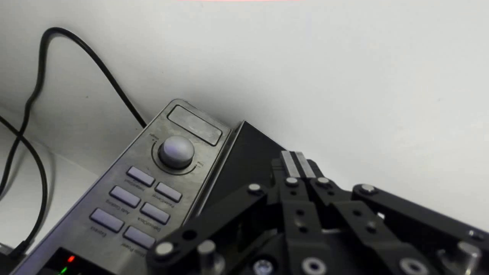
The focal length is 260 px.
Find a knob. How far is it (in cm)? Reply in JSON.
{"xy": [175, 151], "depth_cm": 24.4}
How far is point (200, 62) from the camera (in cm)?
28.3
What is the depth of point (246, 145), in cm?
28.5
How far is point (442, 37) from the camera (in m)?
0.205
